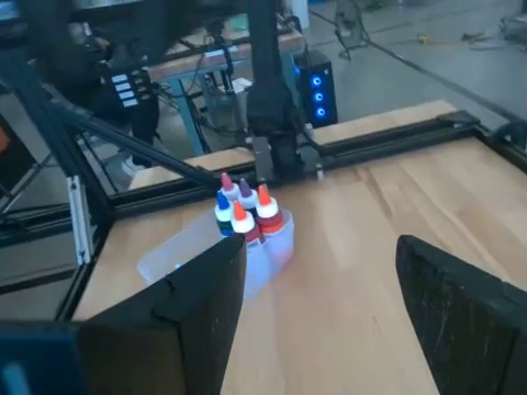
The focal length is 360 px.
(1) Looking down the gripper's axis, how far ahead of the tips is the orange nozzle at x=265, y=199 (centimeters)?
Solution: About 33.2 centimeters.
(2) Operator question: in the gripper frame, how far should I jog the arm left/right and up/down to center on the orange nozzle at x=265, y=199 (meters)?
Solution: 0.043 meters left, 0.108 meters down.
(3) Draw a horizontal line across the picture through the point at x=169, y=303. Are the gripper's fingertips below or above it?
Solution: Above.
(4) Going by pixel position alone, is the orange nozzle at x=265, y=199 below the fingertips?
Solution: No.
